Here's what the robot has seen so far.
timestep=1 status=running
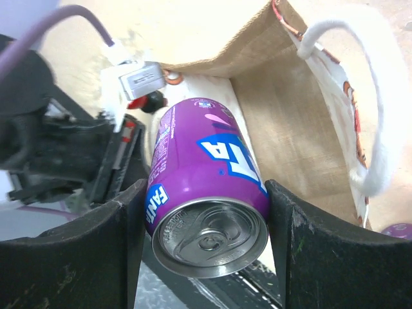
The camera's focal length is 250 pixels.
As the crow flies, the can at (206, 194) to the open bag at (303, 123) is 28.4 centimetres.
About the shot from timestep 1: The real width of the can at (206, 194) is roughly 5.7 centimetres.
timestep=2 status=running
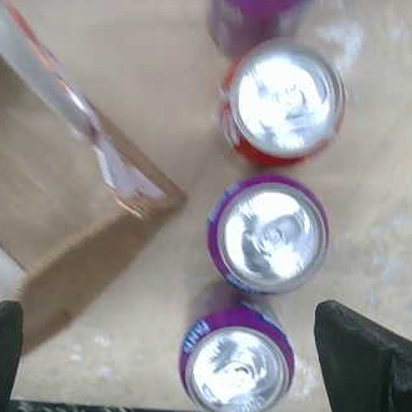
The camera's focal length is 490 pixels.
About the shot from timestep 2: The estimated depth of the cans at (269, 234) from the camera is 25.0 centimetres.
